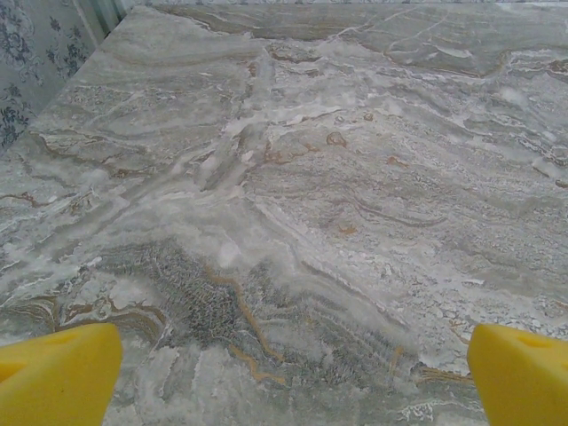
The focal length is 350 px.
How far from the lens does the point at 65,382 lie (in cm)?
7.4

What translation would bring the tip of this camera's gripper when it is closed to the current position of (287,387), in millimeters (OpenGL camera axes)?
(-1, -38, -52)

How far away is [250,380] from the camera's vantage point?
0.485ft

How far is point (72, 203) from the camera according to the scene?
0.214 metres

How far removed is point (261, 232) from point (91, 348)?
0.118 m

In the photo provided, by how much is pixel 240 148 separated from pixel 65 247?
0.120m

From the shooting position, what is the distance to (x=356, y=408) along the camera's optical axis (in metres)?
0.139

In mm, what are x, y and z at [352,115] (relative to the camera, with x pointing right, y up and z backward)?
(47, 71, -252)

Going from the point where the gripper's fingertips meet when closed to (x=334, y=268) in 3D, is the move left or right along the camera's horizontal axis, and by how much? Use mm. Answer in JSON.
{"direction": "right", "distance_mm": 22}

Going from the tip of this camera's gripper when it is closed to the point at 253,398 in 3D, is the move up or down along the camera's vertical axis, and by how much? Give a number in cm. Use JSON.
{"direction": "down", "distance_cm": 4.2}

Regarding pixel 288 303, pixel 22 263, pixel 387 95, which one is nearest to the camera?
pixel 288 303

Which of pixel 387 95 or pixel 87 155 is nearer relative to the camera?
pixel 87 155

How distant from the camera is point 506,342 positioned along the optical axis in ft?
0.257

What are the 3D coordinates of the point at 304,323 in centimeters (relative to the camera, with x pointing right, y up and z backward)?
(0.8, -5.1, -16.1)

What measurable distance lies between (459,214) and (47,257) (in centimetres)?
23.1

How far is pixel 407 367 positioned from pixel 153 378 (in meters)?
0.109

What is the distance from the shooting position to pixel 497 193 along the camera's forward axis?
0.201m

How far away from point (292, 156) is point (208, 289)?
0.336ft

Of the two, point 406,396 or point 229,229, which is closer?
point 406,396

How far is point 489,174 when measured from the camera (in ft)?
0.690

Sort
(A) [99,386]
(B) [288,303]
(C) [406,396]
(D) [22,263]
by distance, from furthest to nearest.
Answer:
(D) [22,263] > (B) [288,303] > (C) [406,396] > (A) [99,386]

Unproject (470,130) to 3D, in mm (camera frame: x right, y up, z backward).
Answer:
(124, 57, -236)

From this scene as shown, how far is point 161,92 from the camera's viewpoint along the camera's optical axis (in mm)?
283

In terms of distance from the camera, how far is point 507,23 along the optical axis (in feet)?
1.064

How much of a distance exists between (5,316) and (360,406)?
0.173 meters

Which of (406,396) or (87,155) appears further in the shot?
(87,155)

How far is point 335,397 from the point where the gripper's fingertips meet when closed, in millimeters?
66
